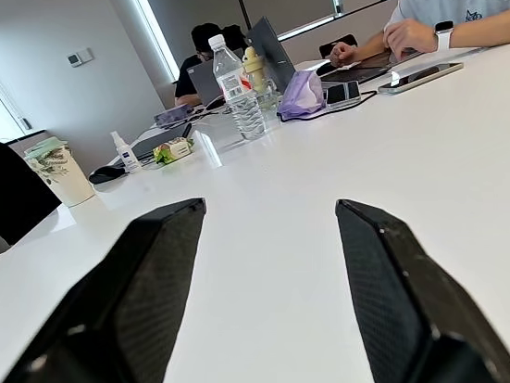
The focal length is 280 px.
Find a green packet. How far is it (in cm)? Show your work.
Pixel: (173, 149)
Edge pixels: (153, 159), (190, 143)
Size in the image = √((190 - 153)² + (159 - 143)²) = 40 px
Actual size ≈ 9.9 cm
Distance = focal length · actual size / size in the image = 280 · 9.9 / 40 = 69.3 cm
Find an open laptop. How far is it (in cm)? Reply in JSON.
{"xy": [268, 44], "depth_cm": 81.6}
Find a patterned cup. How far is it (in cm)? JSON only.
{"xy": [63, 171], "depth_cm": 62.9}
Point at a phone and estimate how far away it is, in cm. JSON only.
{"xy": [424, 78], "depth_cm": 58.5}
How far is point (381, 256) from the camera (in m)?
0.07
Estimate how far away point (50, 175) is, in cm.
61.7
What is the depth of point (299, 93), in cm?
67.6
